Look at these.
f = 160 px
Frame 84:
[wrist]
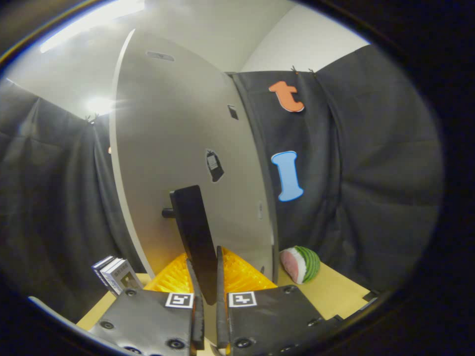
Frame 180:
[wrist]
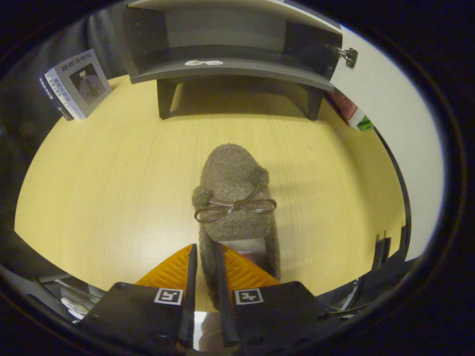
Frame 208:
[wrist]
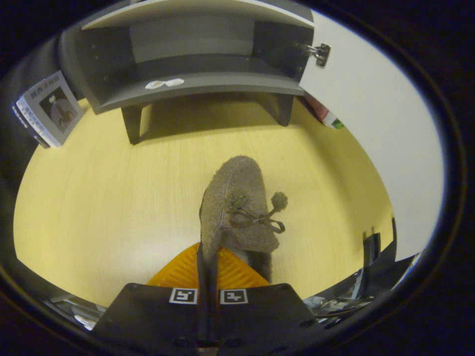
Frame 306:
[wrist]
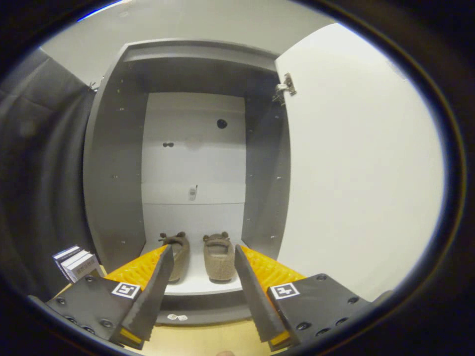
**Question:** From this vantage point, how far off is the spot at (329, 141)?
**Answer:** 20.4 centimeters

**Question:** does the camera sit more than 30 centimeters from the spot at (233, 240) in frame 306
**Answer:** Yes

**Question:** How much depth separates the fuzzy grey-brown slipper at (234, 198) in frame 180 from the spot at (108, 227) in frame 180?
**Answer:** 2.5 centimeters

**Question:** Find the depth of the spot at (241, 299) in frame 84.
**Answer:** 6.0 centimeters

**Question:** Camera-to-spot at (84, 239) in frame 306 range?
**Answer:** 47.2 centimeters

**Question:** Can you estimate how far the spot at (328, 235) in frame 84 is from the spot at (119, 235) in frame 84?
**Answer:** 130.5 centimeters

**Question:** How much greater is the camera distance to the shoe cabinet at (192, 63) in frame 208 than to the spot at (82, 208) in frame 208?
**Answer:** 3.6 centimeters

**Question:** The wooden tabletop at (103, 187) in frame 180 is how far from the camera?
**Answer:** 19.1 centimeters

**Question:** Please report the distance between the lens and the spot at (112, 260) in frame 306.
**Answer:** 18.0 centimeters

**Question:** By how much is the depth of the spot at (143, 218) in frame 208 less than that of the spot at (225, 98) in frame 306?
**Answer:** 31.7 centimeters

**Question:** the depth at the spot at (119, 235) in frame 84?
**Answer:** 70.1 centimeters

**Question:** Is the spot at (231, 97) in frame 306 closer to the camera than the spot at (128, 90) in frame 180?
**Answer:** No

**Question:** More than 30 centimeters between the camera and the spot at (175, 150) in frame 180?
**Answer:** No

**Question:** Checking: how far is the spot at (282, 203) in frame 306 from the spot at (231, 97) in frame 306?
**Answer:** 44.9 centimeters

